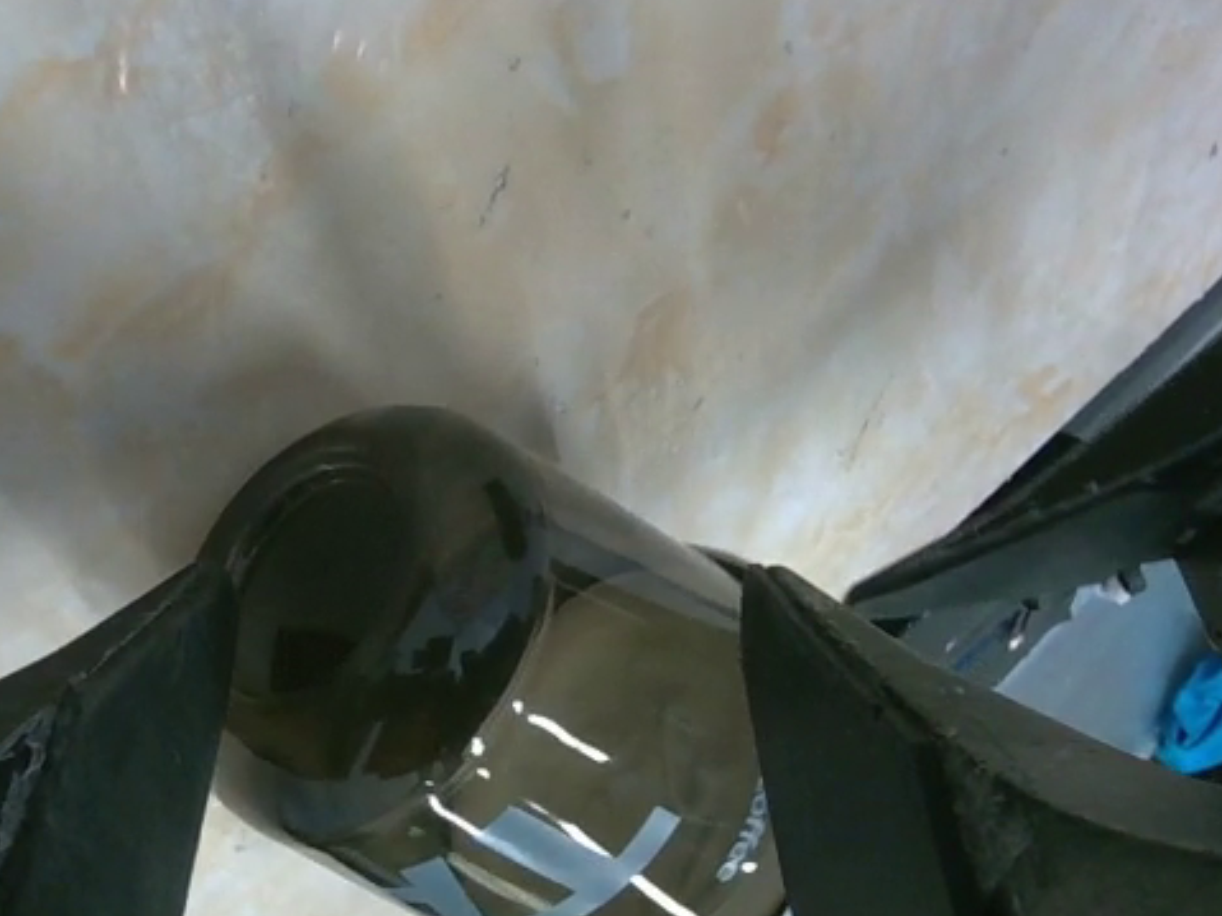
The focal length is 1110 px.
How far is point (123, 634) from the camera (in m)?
0.116
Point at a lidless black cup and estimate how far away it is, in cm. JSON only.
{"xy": [485, 746], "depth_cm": 14.1}
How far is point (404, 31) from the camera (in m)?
0.159
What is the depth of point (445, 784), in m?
0.141
